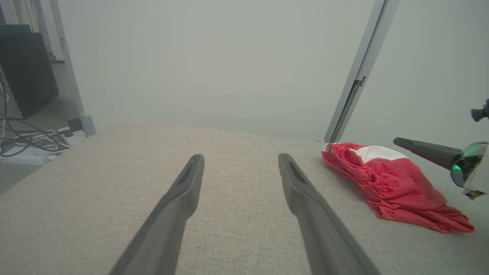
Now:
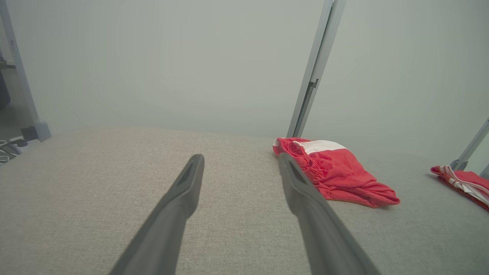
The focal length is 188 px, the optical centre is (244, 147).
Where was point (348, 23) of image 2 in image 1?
[405, 14]
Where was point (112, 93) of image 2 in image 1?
[151, 89]
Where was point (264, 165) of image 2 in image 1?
[311, 173]
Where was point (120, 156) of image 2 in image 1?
[163, 156]
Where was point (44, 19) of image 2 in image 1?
[91, 17]
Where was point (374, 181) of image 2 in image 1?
[444, 202]
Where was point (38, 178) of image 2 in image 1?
[87, 176]
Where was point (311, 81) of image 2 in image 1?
[356, 79]
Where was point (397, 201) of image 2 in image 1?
[471, 228]
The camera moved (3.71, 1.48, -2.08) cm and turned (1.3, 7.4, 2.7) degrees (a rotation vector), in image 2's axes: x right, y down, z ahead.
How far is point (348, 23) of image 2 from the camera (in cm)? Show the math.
Match in image 1: (405, 14)
Lens distortion: too large to triangulate
Depth ≈ 63.5 cm
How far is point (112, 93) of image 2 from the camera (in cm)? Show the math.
Match in image 1: (151, 89)
Lens distortion: small
Corrected for the turn = (151, 89) rotated by (-1.3, -7.4, -2.7) degrees = (116, 95)
Parallax in x = 116 − 112 = 4 px, too small to triangulate
Depth ≈ 63.5 cm
